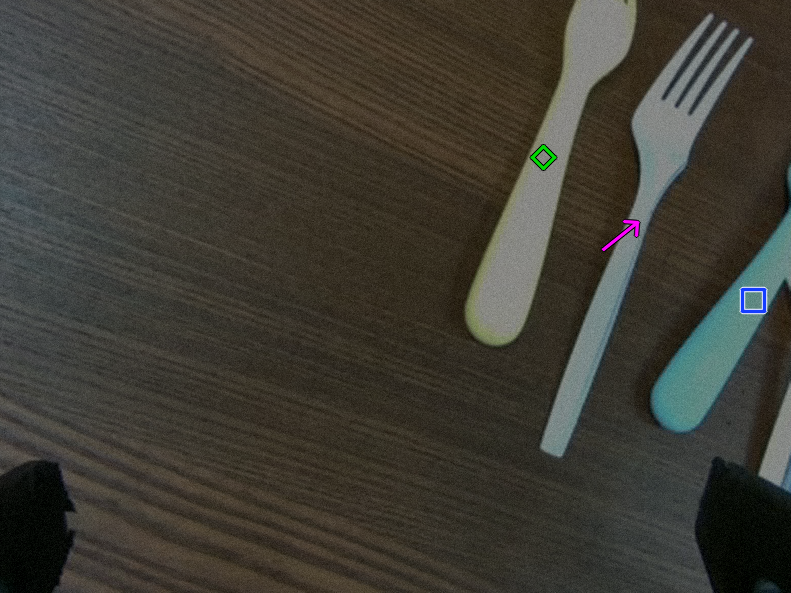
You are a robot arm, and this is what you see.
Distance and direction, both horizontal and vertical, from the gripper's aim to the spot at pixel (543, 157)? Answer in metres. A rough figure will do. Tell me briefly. Shift 0.06 m right and 0.00 m up.
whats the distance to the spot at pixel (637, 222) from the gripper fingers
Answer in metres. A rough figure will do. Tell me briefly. Around 0.18 m, I'd say.
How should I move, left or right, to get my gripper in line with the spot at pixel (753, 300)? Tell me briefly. Hmm, right.
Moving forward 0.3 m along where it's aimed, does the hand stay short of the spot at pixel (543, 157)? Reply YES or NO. NO
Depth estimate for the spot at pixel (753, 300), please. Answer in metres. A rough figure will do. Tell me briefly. It's about 0.25 m away.
